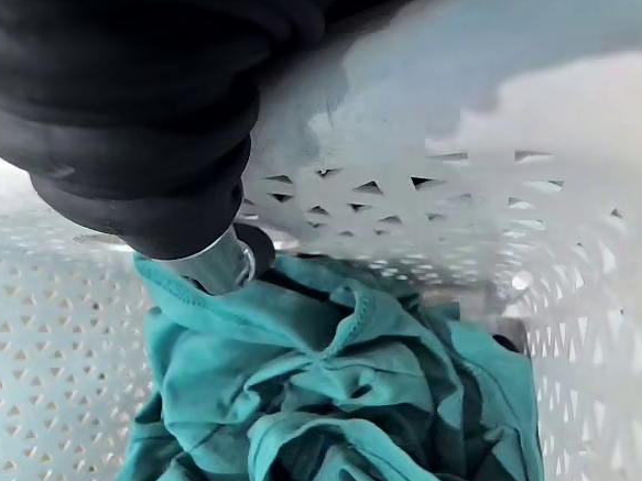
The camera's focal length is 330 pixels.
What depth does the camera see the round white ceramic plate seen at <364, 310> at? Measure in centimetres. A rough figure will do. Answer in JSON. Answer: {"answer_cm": null}
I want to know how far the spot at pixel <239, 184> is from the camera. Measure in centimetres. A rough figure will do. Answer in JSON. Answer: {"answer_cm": 7}
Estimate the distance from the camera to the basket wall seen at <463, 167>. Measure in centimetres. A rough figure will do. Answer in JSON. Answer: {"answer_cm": 7}
